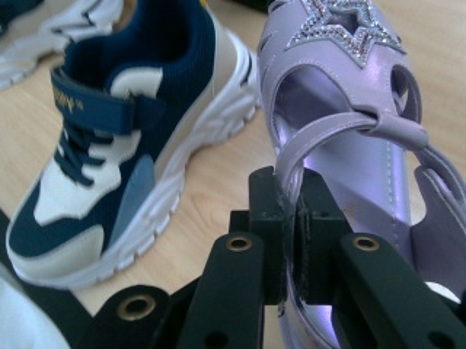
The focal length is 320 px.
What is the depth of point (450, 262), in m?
0.10
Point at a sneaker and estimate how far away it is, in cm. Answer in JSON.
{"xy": [156, 85], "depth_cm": 17.4}
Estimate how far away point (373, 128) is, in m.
0.09
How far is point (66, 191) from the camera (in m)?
0.19
